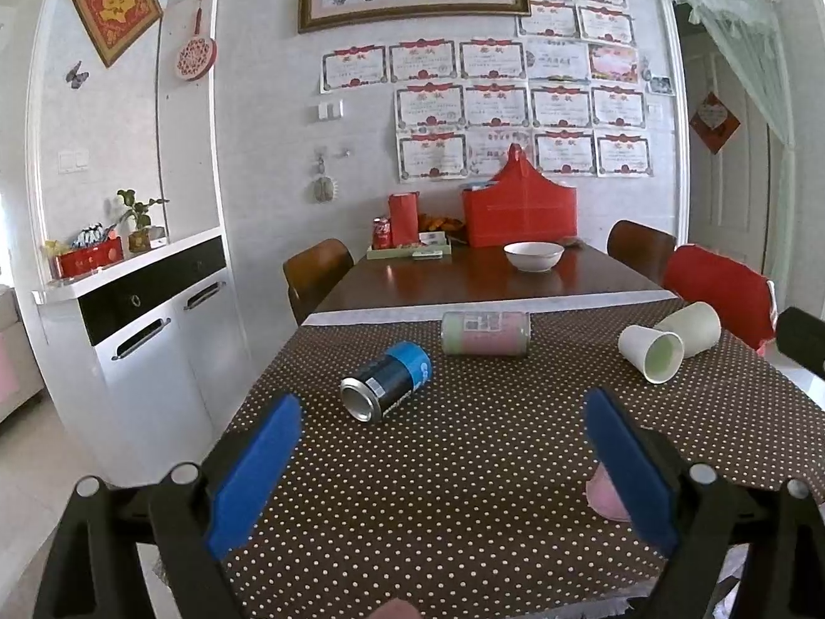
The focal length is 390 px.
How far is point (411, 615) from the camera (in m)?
0.206
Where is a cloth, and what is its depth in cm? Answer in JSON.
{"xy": [438, 465], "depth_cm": 38.1}
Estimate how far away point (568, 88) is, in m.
1.429
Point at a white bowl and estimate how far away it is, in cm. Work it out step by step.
Position in the image: (534, 256)
Opposite edges: (507, 257), (560, 257)
Size in pixels = 560 − 507 = 53 px
True size ≈ 15.1 cm
Distance from the camera = focal length × true size ÷ size in pixels = 390 × 15.1 ÷ 53 = 111.1 cm
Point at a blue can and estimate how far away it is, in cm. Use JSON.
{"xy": [388, 380], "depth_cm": 45.6}
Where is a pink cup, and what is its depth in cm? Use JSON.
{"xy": [604, 496], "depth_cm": 28.4}
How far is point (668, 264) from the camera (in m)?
1.009
